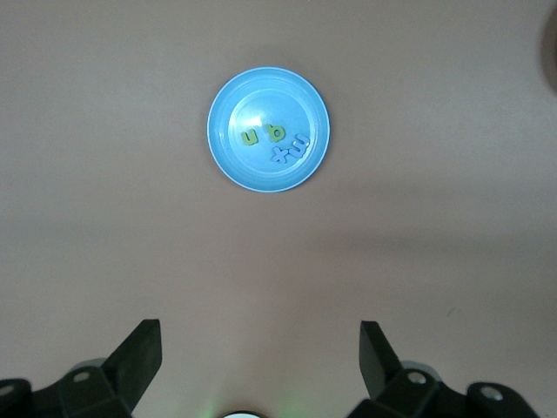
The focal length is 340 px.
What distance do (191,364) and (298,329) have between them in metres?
0.227

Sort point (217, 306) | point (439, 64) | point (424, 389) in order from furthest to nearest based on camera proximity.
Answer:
1. point (217, 306)
2. point (439, 64)
3. point (424, 389)

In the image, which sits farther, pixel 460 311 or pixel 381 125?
pixel 460 311

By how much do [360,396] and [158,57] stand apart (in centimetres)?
73.1

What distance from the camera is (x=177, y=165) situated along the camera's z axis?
588 mm

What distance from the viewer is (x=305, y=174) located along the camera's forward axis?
56.3cm

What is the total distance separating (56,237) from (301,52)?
0.549 metres

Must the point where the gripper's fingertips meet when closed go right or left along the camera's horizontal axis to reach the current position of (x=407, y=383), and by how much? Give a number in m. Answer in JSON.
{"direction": "right", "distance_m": 0.049}

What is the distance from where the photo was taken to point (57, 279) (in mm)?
638

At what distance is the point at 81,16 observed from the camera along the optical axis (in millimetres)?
542

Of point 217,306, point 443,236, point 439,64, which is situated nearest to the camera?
point 439,64

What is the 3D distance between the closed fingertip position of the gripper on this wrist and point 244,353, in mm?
543

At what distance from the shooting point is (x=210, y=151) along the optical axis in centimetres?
58.1

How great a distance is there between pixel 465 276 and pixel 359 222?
0.223 metres

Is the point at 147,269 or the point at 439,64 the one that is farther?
the point at 147,269

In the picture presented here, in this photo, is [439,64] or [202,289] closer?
[439,64]

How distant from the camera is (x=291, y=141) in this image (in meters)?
0.566

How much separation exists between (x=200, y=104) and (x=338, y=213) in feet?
0.986

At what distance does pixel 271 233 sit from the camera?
1.995 feet

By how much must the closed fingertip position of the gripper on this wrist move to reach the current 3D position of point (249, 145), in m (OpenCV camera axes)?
(-0.043, -0.175, 0.405)

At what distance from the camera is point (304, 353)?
65.6cm

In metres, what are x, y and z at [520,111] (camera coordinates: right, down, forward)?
(0.397, -0.169, 0.555)

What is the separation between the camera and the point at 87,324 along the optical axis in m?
0.656

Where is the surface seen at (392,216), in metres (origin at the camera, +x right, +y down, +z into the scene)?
(0.196, 0.006, 0.597)

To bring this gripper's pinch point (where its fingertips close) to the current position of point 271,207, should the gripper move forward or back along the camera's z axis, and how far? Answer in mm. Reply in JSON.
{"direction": "forward", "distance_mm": 434}

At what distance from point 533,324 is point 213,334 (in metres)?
0.607

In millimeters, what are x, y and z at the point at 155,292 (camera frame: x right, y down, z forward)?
(-239, 151, 638)
